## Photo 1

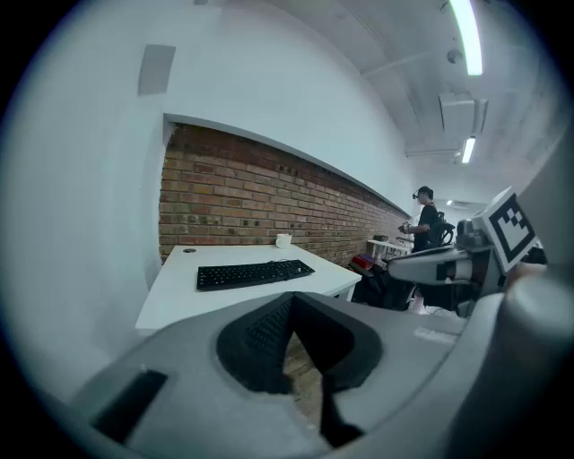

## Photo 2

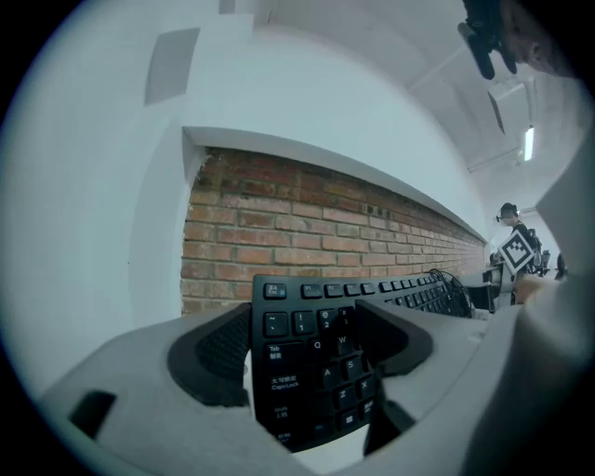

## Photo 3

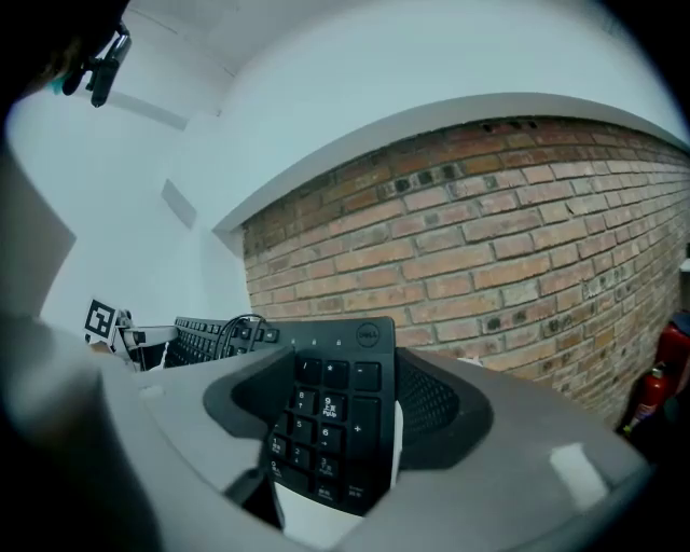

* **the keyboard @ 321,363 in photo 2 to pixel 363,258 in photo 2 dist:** 0.555 m
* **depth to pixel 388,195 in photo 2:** 0.668 m
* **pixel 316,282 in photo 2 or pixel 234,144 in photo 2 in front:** pixel 316,282 in photo 2
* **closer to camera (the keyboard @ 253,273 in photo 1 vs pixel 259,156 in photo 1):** the keyboard @ 253,273 in photo 1
